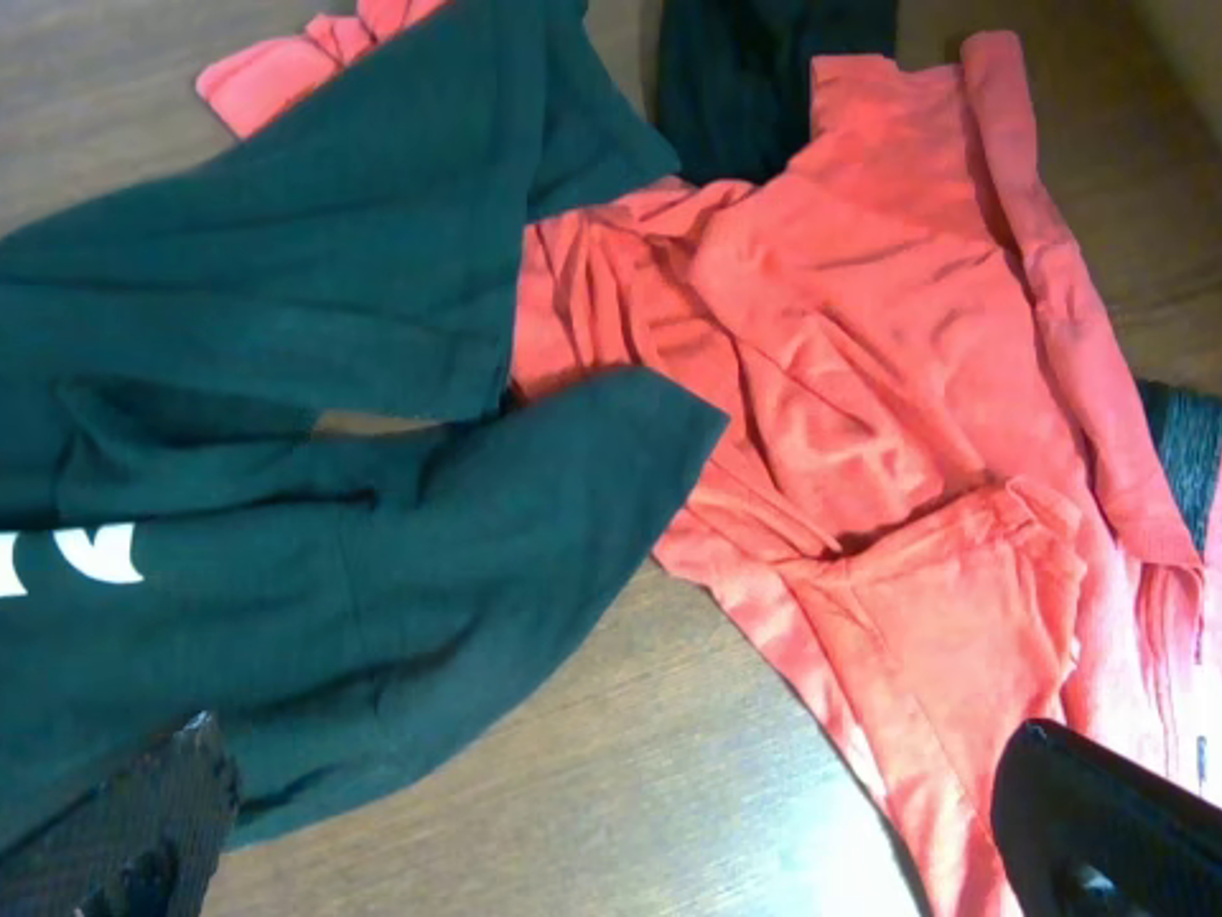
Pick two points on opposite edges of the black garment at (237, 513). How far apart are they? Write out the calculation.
Physical size ≈ 33.0 cm
Endpoints: (95, 202), (367, 798)
Apparent size = sqrt((367 - 95)^2 + (798 - 202)^2) = 655 px
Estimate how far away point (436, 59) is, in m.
0.443
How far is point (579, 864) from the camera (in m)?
0.381
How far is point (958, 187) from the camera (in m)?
0.474
